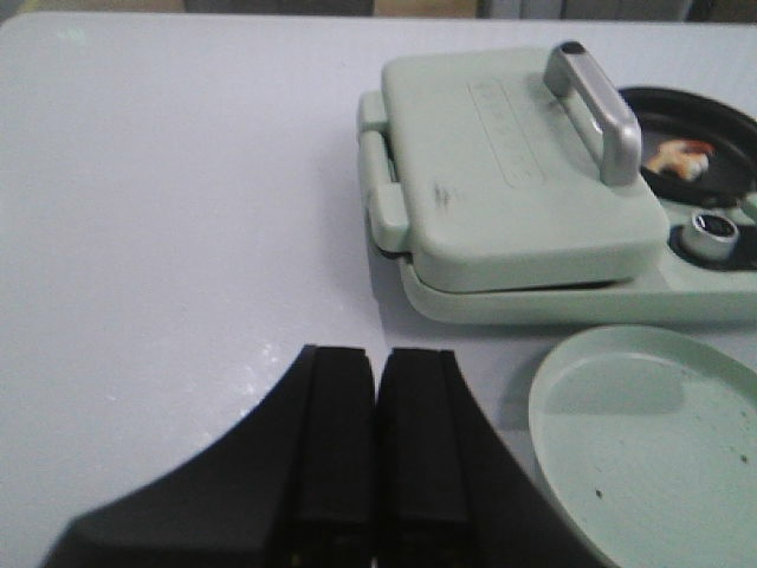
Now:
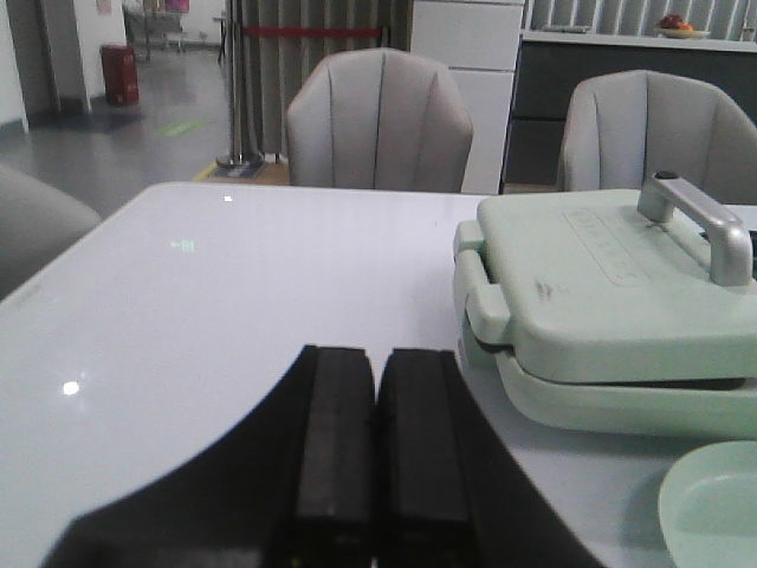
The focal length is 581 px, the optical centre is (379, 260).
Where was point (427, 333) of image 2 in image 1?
[333, 213]
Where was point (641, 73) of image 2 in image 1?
out of view
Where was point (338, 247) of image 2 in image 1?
[236, 104]
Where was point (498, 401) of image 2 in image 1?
[400, 291]
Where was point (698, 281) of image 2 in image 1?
[588, 180]
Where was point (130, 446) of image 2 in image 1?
[35, 375]
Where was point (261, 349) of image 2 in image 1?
[161, 247]
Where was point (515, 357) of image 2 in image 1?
[412, 265]
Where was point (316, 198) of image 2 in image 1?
[206, 31]
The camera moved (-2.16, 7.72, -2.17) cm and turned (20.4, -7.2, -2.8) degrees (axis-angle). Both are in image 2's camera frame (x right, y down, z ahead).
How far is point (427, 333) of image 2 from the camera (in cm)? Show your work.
In image 1: (333, 213)
Lens distortion: small
Without the rotation = (333, 213) rotated by (-20.4, 7.2, 2.8) degrees = (404, 424)
Shift in y = 424 − 333 = 91 px
Pixels from centre = 424 − 260 = 164 px
Depth = (focal length × move down − pixels from centre × move ahead) / shift = (581 × 7.72 − 164 × (-2.17)) / 91 = (4485.32 − (-355.88)) / 91 = 4841.2 / 91 = 53.2 cm
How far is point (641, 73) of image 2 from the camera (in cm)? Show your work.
In image 1: out of view, so can't triangulate
Depth by eye ≈ 140.9 cm
